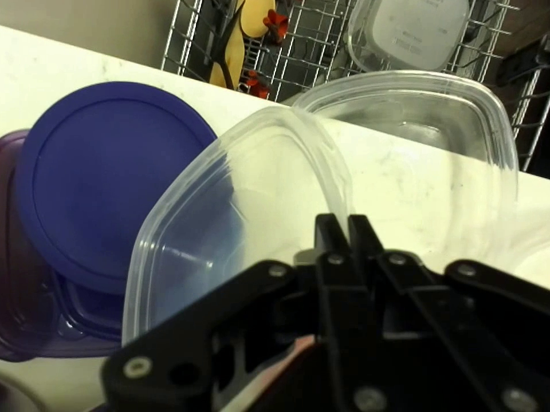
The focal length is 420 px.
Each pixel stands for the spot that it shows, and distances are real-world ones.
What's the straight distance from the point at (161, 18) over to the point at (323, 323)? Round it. 88 cm
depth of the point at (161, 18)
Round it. 84 cm
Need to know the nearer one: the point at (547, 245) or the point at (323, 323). The point at (323, 323)
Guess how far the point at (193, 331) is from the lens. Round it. 10 cm
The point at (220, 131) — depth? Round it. 40 cm
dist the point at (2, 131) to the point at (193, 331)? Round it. 42 cm
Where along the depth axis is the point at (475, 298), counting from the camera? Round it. 11 cm
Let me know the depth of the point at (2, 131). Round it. 42 cm
